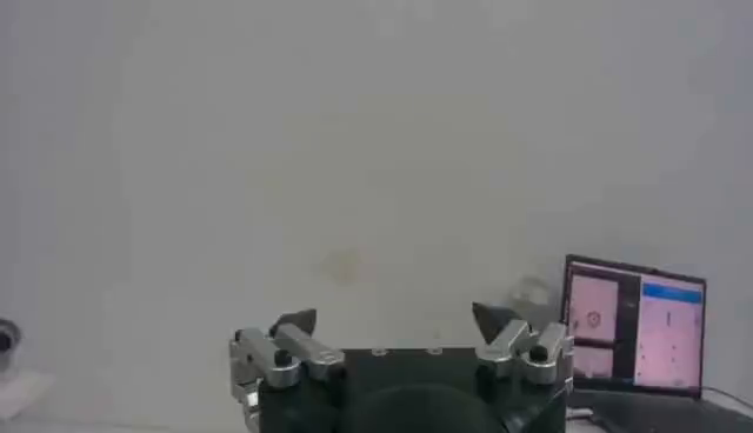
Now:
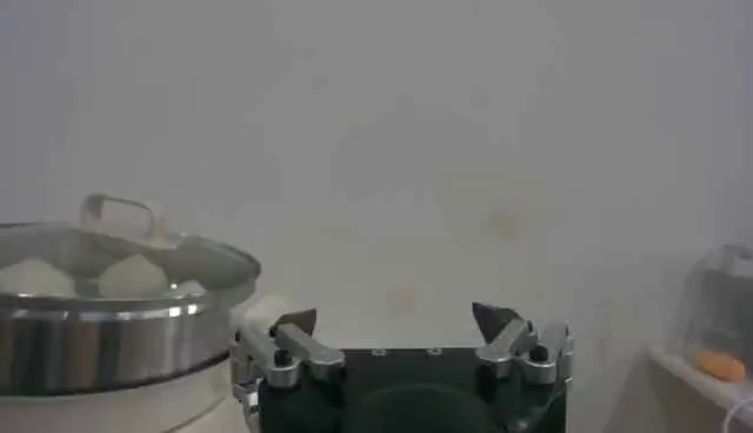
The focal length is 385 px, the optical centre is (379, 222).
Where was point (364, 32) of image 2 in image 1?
[189, 74]
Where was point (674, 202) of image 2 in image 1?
[488, 241]
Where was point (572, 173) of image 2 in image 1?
[400, 216]
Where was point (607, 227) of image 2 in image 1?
[433, 265]
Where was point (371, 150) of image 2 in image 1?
[198, 194]
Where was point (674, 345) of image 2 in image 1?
hidden
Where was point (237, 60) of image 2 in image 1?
[33, 93]
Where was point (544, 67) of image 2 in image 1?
[370, 118]
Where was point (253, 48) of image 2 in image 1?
[55, 81]
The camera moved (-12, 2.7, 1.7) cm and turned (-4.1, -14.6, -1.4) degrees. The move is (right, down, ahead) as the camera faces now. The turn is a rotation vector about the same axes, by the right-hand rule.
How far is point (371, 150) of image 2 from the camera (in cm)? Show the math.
Same point in image 1: (198, 194)
Lens distortion: small
Corrected for the turn = (198, 194) rotated by (4.1, 14.6, 1.4) degrees = (307, 166)
Disparity in x = 307 - 371 = -64 px
Pixels from centre = 307 - 379 = -72 px
Depth = (focal length · move right - pixels from centre · move ahead) / disparity = (385 · (-12) - (-72) · 1.7) / (-64) = (-4620 - (-122.4)) / (-64) = -4497.6 / (-64) = 70.3 cm
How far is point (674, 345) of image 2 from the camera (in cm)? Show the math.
Same point in image 1: hidden, so can't triangulate
Depth ≈ 68.6 cm
